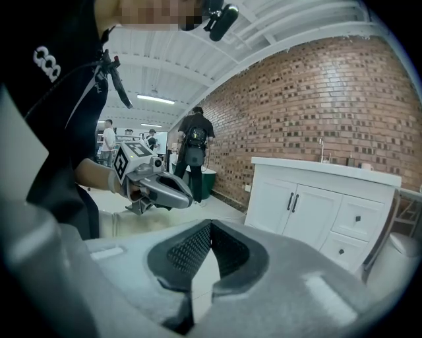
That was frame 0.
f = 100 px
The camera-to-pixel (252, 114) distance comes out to 130.5cm.
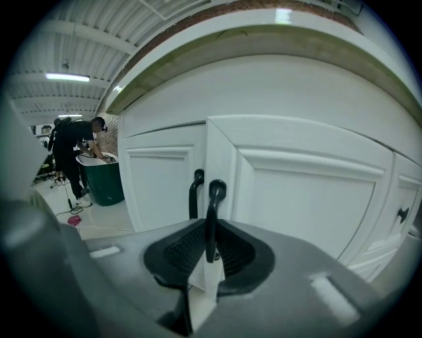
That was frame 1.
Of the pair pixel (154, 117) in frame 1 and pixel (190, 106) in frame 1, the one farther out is pixel (154, 117) in frame 1.
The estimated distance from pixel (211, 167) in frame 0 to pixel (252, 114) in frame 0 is 132.6cm.
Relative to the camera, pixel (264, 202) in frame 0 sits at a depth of 70.7cm.
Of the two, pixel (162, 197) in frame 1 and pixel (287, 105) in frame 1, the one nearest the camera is pixel (287, 105) in frame 1.
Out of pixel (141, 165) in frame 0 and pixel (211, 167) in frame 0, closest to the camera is pixel (141, 165) in frame 0.
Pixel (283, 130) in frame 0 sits 96.3cm from the camera.
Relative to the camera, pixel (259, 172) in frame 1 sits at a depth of 11.0cm.
